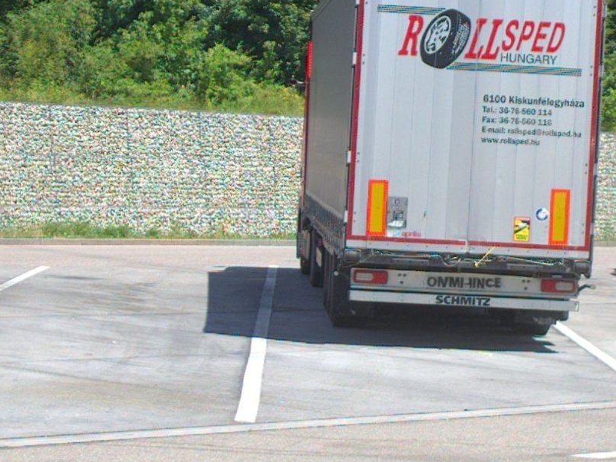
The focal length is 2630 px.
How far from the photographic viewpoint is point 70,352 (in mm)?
24262

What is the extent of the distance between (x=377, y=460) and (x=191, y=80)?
4177 cm

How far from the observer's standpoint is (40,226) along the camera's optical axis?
1991 inches

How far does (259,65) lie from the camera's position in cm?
5819

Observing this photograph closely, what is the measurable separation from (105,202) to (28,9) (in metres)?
5.85

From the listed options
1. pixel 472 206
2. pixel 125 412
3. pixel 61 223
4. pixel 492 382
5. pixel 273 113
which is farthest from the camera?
pixel 273 113

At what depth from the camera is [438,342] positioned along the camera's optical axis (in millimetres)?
27359

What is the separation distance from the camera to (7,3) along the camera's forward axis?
52.9 m

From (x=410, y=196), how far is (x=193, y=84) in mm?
31123

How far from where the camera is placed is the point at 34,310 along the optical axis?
96.1 feet

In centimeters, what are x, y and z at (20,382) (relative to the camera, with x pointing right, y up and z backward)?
(-232, -121, -2118)

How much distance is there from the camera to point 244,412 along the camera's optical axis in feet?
64.2

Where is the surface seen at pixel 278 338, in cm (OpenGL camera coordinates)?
(-31, -109, -2712)

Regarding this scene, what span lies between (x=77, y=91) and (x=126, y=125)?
57.2 inches

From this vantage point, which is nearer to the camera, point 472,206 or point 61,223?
point 472,206

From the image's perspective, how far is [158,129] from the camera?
53.4 meters

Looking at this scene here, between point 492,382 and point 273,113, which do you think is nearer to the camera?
point 492,382

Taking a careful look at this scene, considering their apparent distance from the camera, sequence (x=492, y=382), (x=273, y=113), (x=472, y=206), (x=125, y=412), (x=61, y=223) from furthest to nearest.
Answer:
1. (x=273, y=113)
2. (x=61, y=223)
3. (x=472, y=206)
4. (x=492, y=382)
5. (x=125, y=412)

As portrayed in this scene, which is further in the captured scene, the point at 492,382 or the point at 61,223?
the point at 61,223

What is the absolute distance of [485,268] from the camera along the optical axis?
3015 centimetres

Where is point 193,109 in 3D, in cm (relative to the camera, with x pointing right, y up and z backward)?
(-235, 249, -5415)

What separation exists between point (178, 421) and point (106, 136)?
3395cm

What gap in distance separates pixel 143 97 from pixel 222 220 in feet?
11.2
